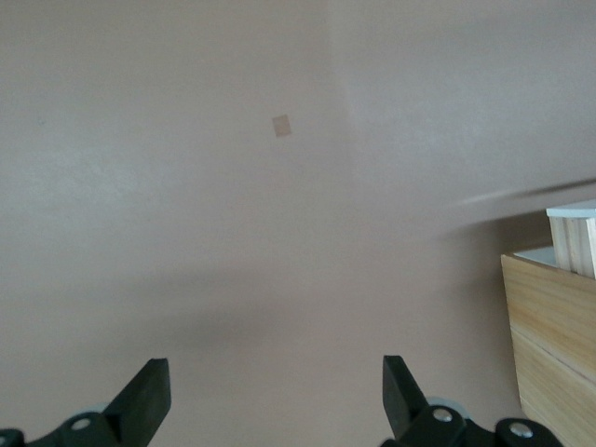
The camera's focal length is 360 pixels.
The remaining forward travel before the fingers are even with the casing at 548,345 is 281 mm.
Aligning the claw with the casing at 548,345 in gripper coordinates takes 324 mm to the right and 112 mm down.
